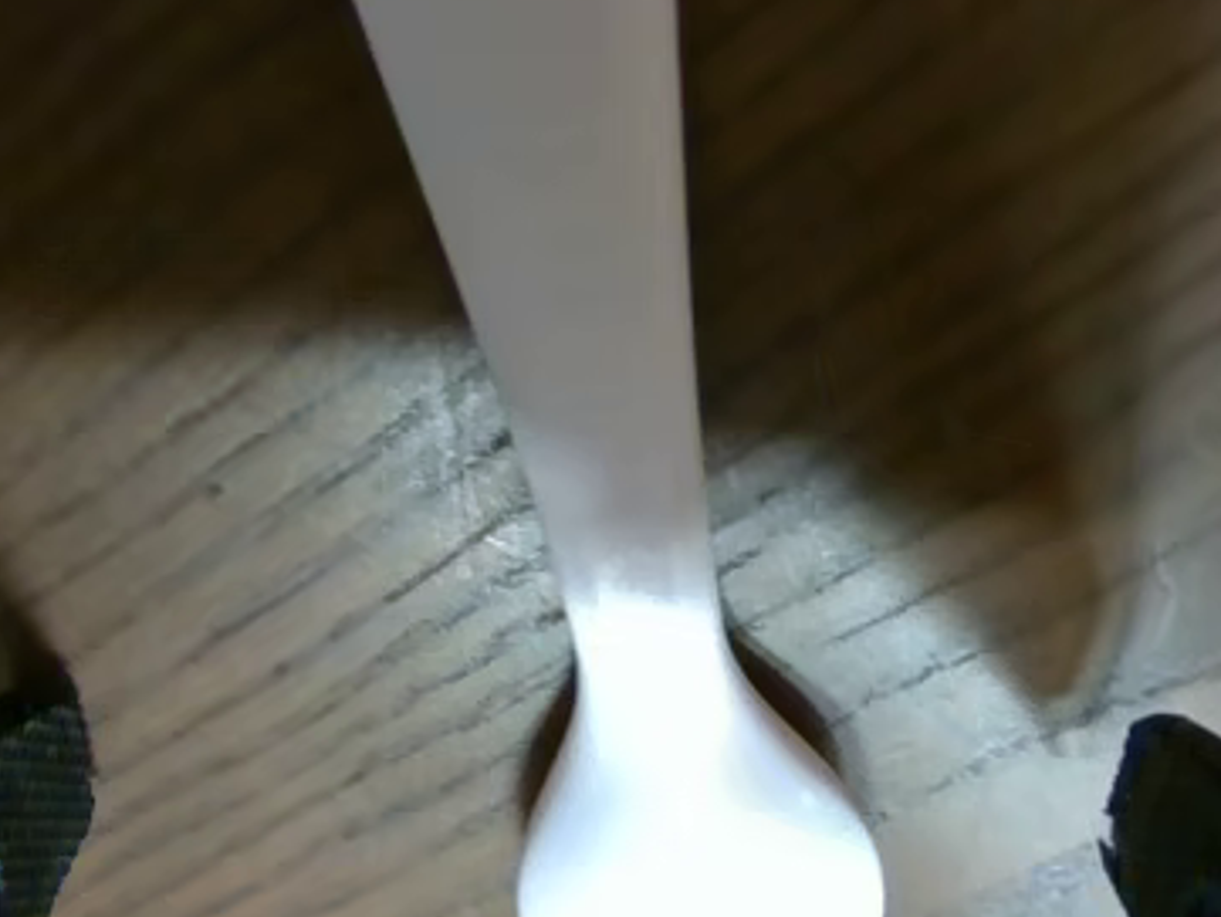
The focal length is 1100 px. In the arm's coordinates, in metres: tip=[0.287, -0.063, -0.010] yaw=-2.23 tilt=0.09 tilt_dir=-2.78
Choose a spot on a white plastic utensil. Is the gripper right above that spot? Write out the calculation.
White plastic utensil: at (701, 888)
Going straight down, the gripper lands at: (584, 775)
Offset right in the picture ≈ 0.011 m
Offset up in the picture ≈ -0.013 m
Picture right, in the arm's axes = (cos(yaw), sin(yaw)) = (cos(-2.23), sin(-2.23)) = (-0.612, -0.790)
Picture up, in the arm's axes = (-sin(yaw), cos(yaw)) = (0.790, -0.612)
Move = offset right × picture right + offset up × picture up = 0.011 × (-0.612, -0.790) + (-0.013) × (0.790, -0.612) = (-0.017, -0.001) m
New position = tip + move = (0.287, -0.063) + (-0.017, -0.001) = (0.270, -0.064) m
Length of the move = √((-0.017)² + (-0.001)²) = 0.017 m
Lined up (within 0.02 m)? 0.017 < 0.02, so yes
